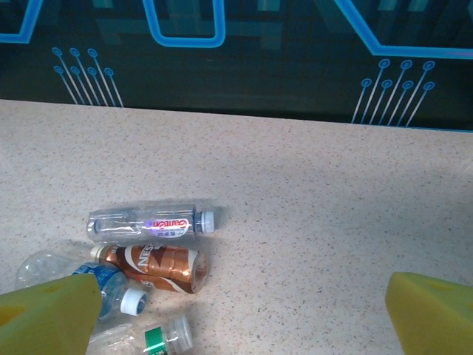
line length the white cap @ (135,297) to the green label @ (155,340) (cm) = 5.7
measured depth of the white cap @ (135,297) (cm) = 35.0
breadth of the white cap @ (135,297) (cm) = 2.8
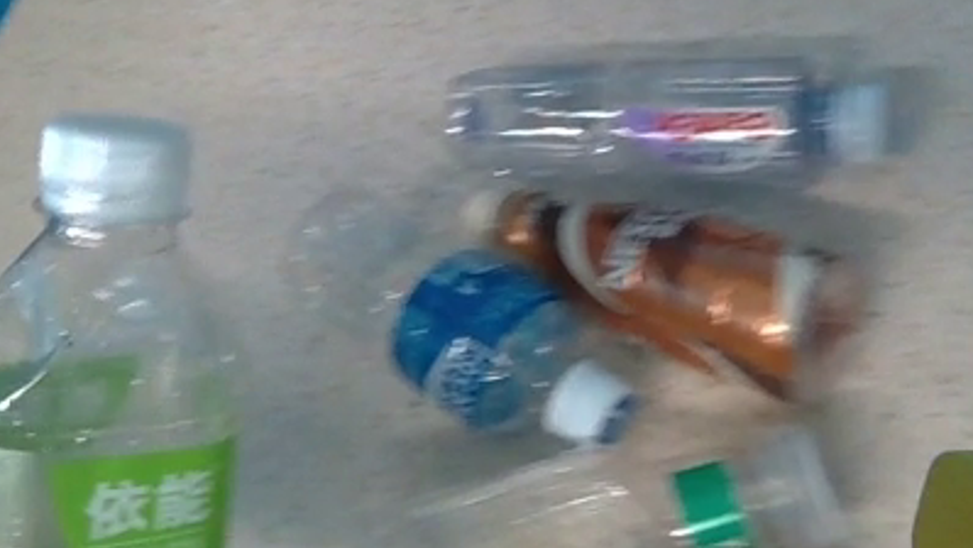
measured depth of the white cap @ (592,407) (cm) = 34.9
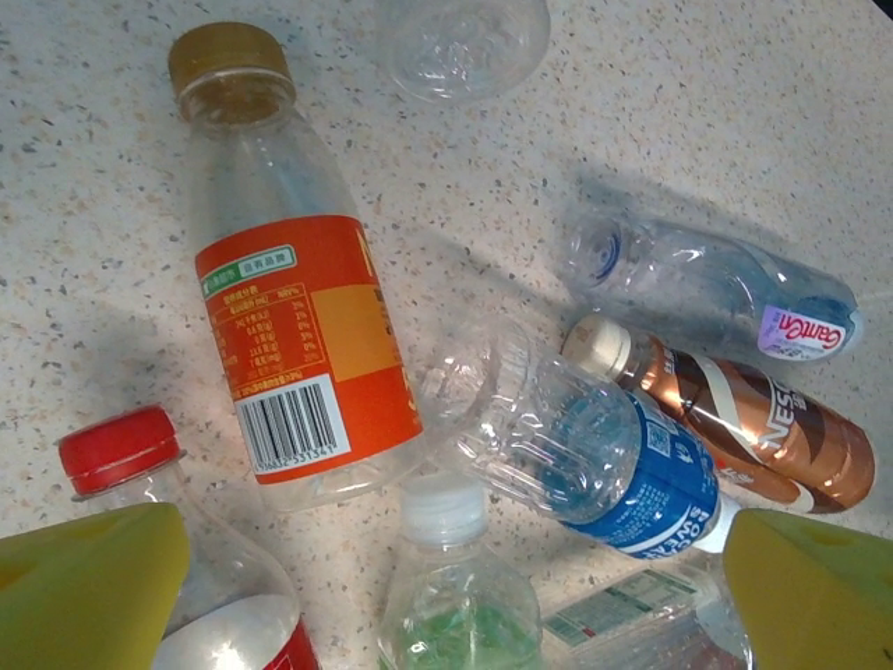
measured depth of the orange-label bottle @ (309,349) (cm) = 16.0
